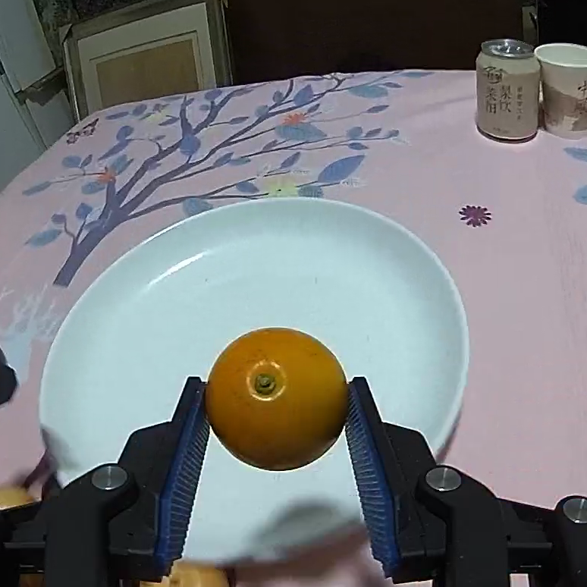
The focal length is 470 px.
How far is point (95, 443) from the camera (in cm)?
25.1
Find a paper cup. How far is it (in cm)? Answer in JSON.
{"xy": [568, 65], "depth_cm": 33.8}
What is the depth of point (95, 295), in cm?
31.9
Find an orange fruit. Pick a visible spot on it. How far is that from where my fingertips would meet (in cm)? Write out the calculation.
Where the fingertips would meet: at (282, 401), depth ≈ 12.9 cm
Orange fruit: at (277, 387), depth ≈ 10.5 cm
Ahead = object depth - fingertip depth = 10.5 - 12.9 = -2.4 cm
Right of the fingertips ≈ -0.1 cm
Down from the fingertips ≈ -1.0 cm
Total distance = √(ahead² + right² + down²) = √((-2.4)² + (-0.1)² + (-1.0)²) = 2.6 cm
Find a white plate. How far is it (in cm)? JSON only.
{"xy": [336, 271], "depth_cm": 32.0}
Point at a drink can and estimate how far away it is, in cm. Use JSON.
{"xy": [509, 69], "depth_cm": 36.1}
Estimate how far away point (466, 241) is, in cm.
32.6
